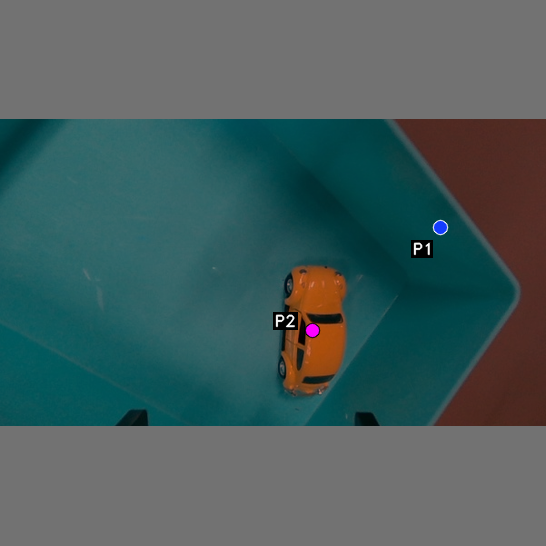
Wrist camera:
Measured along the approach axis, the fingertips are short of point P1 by 0.087 m.
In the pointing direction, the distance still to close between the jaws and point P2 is 0.103 m.
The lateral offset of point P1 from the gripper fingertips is 0.123 m right.
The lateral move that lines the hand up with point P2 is 0.038 m right.
